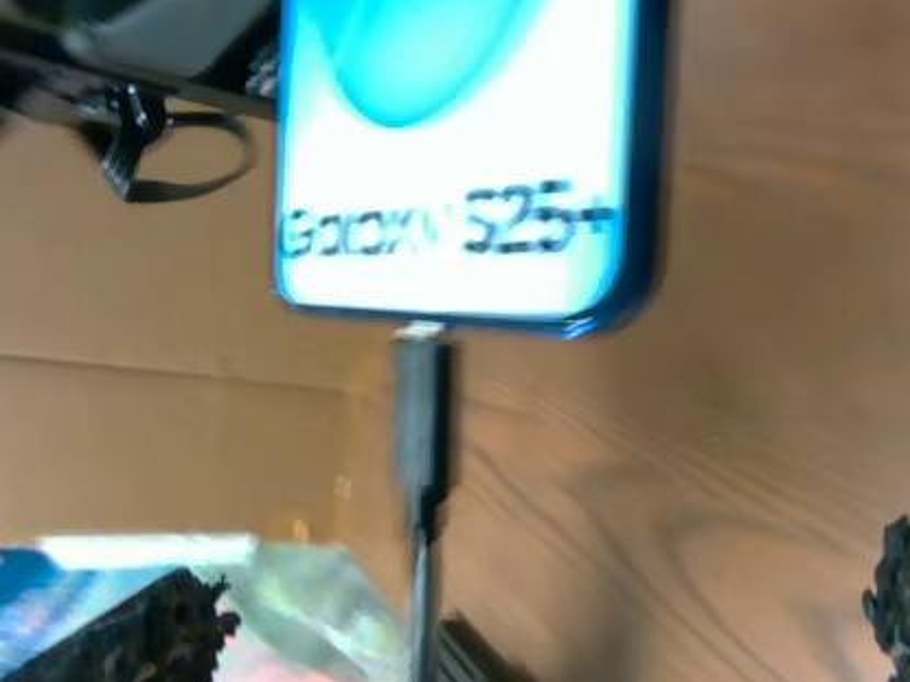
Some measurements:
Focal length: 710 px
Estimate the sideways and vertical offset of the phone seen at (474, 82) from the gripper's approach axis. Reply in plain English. In the end effector's frame, pointing the fingers straight at the phone seen at (474, 82) calls for a shift of 5 millimetres left and 65 millimetres up.
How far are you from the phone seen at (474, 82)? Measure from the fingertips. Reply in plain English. The Euclidean distance from the gripper fingertips to the phone seen at (474, 82) is 68 millimetres.
